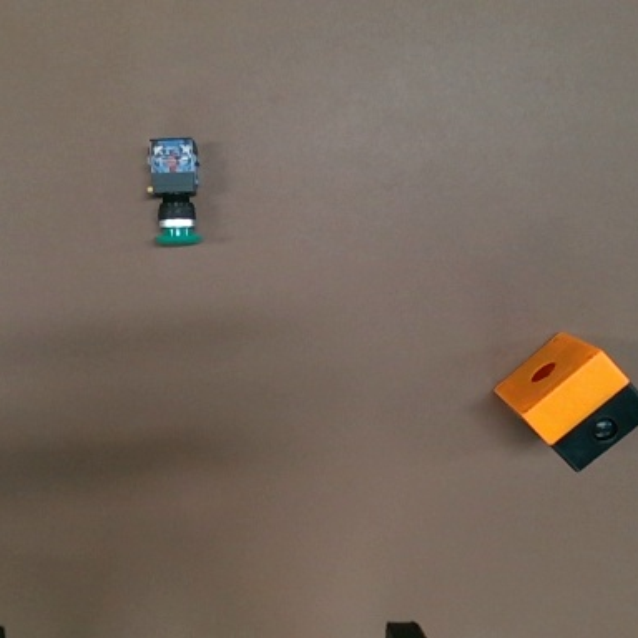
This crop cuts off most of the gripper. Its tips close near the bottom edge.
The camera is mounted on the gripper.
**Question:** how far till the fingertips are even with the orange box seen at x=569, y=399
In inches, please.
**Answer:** Still 12.0in.

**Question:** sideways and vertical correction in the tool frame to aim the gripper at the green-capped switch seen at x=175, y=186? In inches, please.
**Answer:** Move 1.4in to the left and 7.2in up.

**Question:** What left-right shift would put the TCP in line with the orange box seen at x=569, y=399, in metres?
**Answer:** 0.254m to the right, more or less.

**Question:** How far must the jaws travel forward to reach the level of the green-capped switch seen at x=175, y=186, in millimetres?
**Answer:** 349mm.

